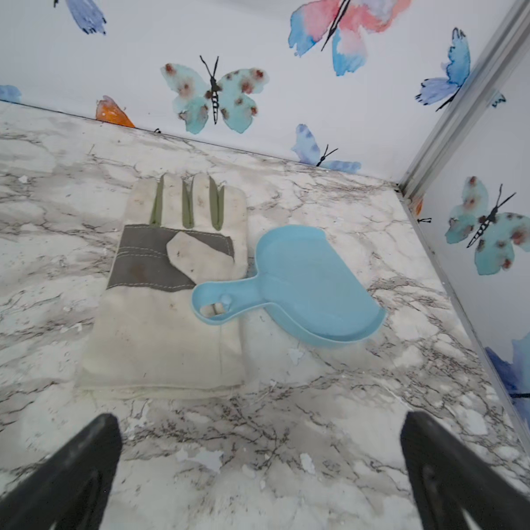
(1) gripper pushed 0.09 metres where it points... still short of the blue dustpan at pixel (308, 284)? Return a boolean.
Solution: true
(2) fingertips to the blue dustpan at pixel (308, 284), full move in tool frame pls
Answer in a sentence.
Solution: Move the gripper 0.056 metres to the right, 0.070 metres down and 0.208 metres forward.
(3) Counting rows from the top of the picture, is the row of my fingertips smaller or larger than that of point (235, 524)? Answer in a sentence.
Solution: The row number is smaller for the fingertips.
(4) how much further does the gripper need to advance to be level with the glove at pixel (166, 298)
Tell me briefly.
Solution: 0.169 metres from the fingertips.
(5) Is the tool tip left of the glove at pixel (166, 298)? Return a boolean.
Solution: false
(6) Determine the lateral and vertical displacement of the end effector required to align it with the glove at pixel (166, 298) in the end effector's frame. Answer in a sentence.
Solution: Aligning the claw with the glove at pixel (166, 298) in the end effector's frame takes 0.082 metres to the left and 0.062 metres down.
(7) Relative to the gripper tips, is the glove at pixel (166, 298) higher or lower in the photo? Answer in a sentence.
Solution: In the photo, the glove at pixel (166, 298) appears higher than the gripper tips.
